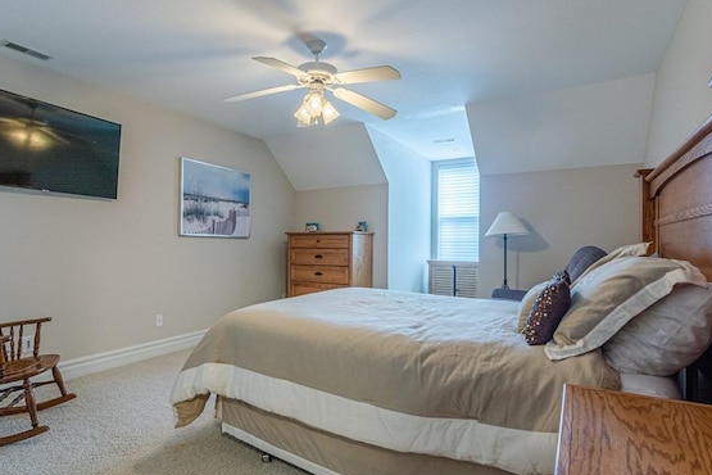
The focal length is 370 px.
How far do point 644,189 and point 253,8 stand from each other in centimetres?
243

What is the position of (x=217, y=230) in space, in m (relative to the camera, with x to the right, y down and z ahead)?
(-1.56, -0.07, 4.13)

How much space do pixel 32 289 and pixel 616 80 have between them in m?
4.72

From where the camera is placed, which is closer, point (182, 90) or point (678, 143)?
point (678, 143)

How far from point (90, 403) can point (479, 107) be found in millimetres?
3922

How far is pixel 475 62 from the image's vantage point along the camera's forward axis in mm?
2759

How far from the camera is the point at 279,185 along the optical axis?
5.09 meters

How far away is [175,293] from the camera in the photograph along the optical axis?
12.1 ft

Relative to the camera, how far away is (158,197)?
11.7 feet

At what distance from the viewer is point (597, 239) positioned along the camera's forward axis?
12.3ft

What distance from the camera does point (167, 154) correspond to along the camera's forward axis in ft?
11.9

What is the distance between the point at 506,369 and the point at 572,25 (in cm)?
210

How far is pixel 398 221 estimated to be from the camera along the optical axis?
4.98m

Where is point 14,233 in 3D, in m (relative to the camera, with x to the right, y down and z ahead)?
(-2.46, -0.03, 2.58)

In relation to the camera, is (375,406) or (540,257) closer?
(375,406)

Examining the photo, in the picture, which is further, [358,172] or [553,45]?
[358,172]

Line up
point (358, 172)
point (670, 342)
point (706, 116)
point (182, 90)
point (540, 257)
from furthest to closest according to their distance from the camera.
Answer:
point (358, 172) > point (540, 257) > point (182, 90) > point (706, 116) > point (670, 342)

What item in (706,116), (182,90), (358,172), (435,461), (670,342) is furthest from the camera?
(358,172)

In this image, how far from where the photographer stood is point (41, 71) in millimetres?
2732

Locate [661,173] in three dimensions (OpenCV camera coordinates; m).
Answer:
(1.49, -0.31, 1.93)

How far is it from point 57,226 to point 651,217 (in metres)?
4.02

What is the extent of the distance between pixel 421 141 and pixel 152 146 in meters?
3.08

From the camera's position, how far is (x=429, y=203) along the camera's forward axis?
5.74 metres
